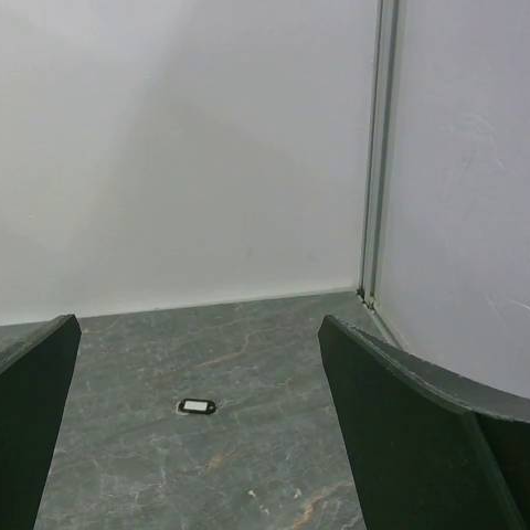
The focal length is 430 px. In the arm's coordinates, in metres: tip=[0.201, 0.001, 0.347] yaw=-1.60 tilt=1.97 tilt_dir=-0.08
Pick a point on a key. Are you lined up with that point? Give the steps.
Key: pixel (197, 405)
Spot straight below the gripper: below the image
Error right in the image ≈ -0.043 m
Error up in the image ≈ 0.302 m
Image right, in the arm's axes = (cos(yaw), sin(yaw)) = (cos(-1.60), sin(-1.60)) = (-0.029, -1.000)
Image up, in the arm's axes = (-sin(yaw), cos(yaw)) = (1.000, -0.029)
Move = error right × image right + error up × image up = -0.043 × (-0.029, -1.000) + 0.302 × (1.000, -0.029) = (0.303, 0.034) m
Goal = tip + move = (0.201, 0.001) + (0.303, 0.034) = (0.504, 0.035) m
Length of the move = √(0.303² + 0.034²) = 0.305 m
Lined up (within 0.02 m)? 0.305 ≥ 0.02, so no
